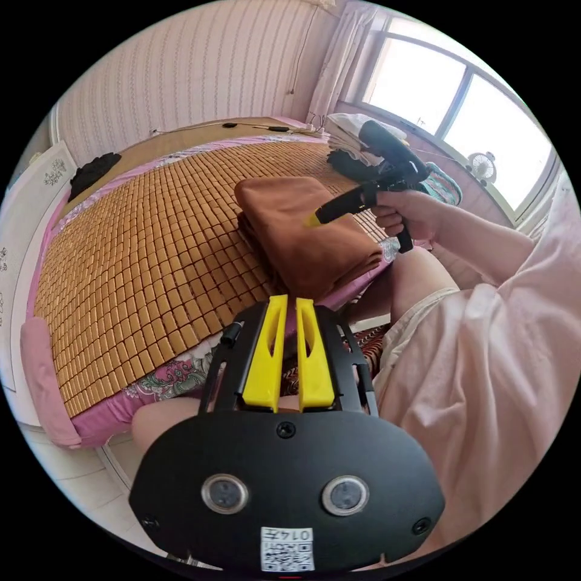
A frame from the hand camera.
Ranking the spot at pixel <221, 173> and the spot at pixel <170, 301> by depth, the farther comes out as the spot at pixel <221, 173>.
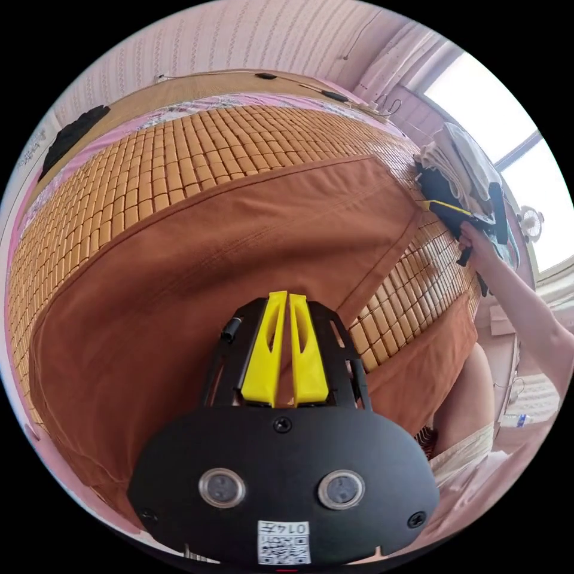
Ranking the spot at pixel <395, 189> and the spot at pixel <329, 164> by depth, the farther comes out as the spot at pixel <395, 189>.
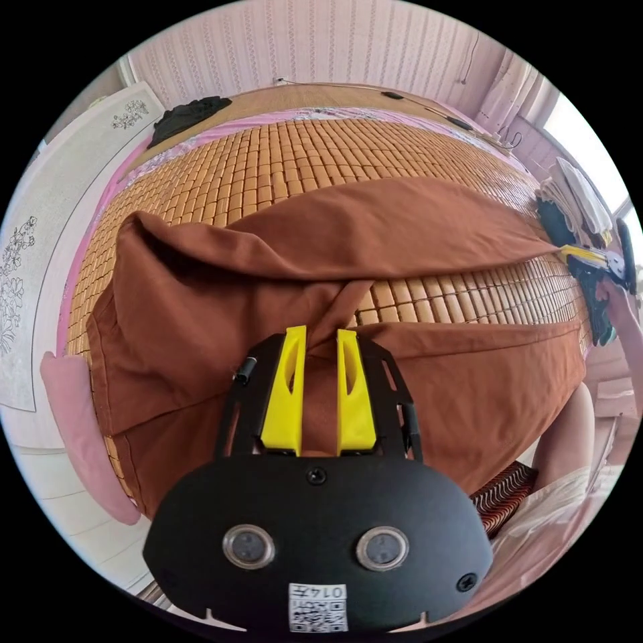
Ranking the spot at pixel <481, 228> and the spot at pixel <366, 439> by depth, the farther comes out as the spot at pixel <481, 228>.
